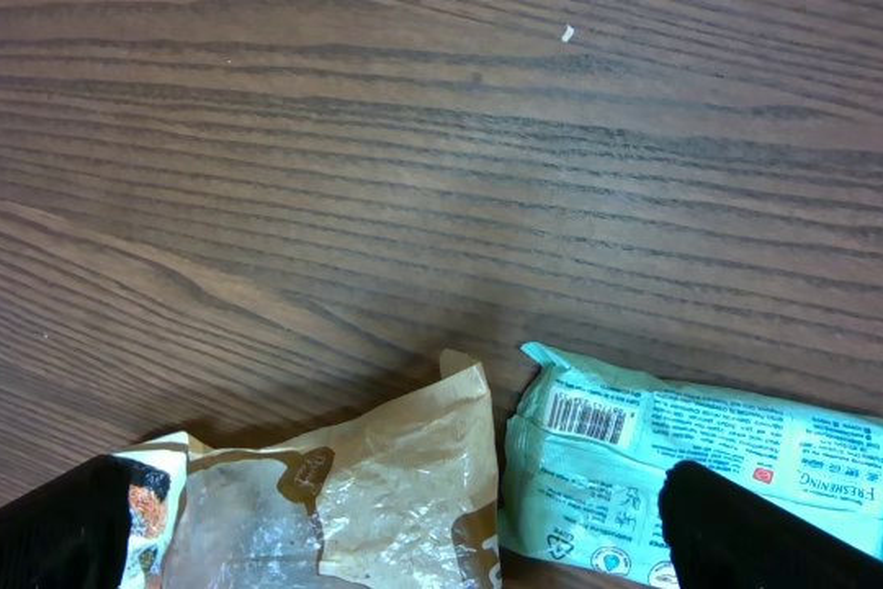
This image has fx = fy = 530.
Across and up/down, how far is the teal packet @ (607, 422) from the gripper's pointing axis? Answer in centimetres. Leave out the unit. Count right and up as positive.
(6.7, -4.4)
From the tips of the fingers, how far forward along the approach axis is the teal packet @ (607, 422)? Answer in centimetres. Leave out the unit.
7.4
